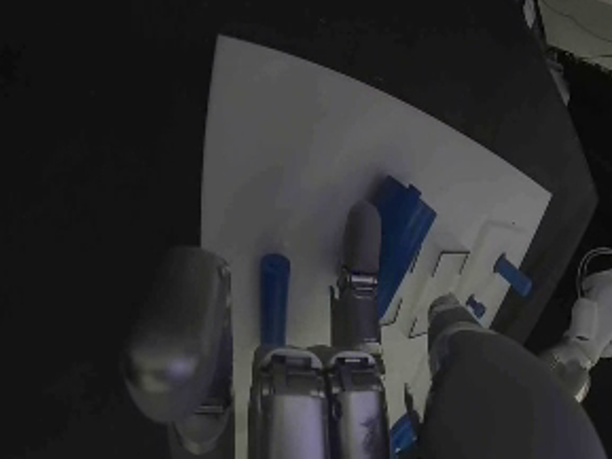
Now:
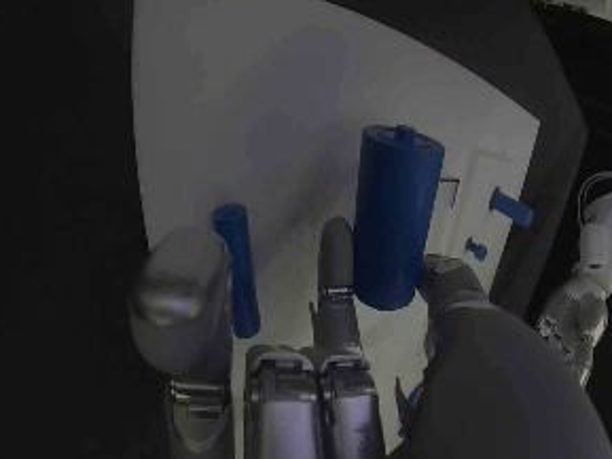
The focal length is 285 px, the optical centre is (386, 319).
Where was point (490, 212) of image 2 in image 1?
[493, 274]
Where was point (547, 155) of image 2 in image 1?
[554, 223]
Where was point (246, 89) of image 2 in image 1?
[299, 158]
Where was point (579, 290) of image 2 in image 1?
[565, 356]
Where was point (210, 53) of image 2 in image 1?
[273, 122]
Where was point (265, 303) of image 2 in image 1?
[288, 334]
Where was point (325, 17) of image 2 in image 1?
[373, 101]
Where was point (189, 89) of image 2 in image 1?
[251, 151]
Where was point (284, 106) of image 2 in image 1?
[329, 176]
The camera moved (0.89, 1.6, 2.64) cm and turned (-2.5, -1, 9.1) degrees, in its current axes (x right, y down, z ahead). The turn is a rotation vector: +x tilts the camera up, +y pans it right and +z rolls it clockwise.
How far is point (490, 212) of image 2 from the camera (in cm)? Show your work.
Match in image 1: (493, 274)
Lens distortion: too large to triangulate
Depth by eye ~ 27.7 cm
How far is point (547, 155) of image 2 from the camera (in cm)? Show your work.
Match in image 1: (554, 223)
Lens distortion: too large to triangulate
Depth by eye ~ 36.6 cm
